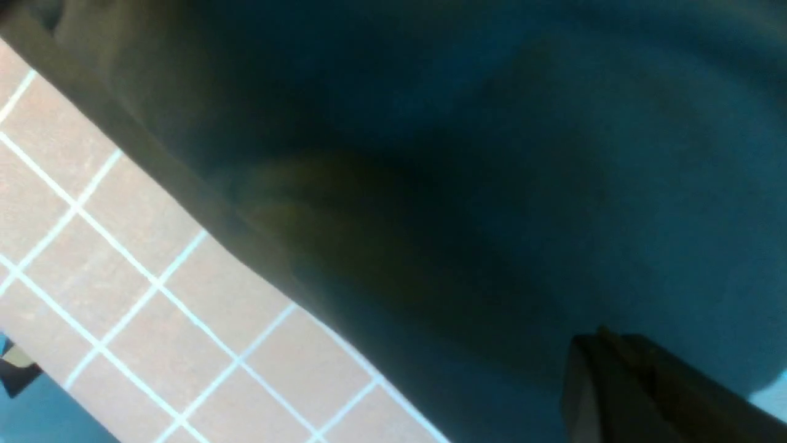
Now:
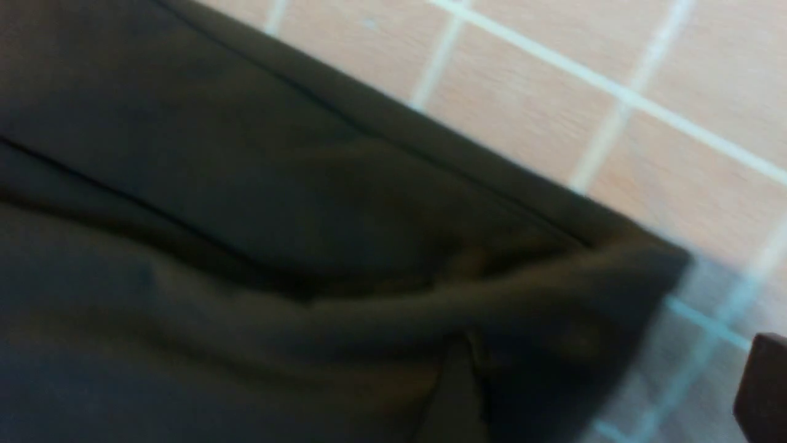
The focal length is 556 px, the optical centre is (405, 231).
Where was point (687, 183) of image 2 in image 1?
out of view
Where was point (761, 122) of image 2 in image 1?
out of view
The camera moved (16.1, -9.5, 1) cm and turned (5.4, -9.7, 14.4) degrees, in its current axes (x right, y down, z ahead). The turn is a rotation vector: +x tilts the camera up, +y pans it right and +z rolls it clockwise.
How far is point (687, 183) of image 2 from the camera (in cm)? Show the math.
Match in image 1: out of view, so can't triangulate
Estimated depth: about 14.1 cm
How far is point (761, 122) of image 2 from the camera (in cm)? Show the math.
Match in image 1: out of view, so can't triangulate
Estimated depth: about 13.5 cm
